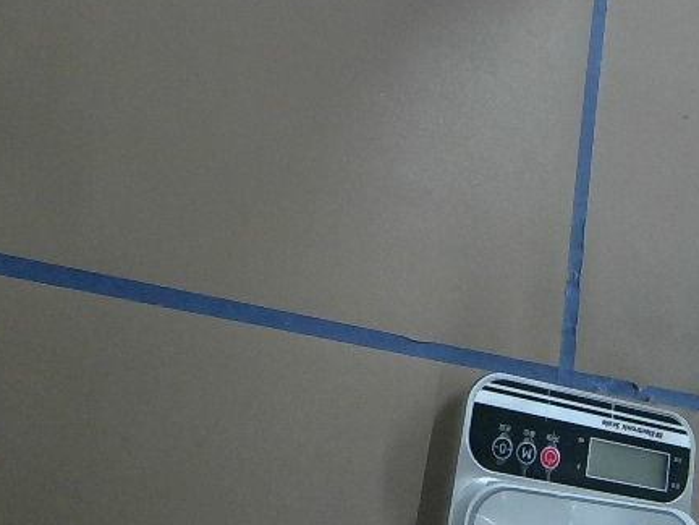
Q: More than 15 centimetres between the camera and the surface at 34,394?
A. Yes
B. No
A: A. Yes
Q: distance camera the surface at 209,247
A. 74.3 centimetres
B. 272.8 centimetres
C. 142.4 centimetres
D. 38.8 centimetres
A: D. 38.8 centimetres
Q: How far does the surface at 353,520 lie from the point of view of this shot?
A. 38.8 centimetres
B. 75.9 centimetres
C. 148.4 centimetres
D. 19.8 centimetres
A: A. 38.8 centimetres
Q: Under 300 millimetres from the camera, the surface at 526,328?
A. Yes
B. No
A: B. No
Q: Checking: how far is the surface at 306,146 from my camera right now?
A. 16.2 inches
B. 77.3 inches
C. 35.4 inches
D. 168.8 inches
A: A. 16.2 inches
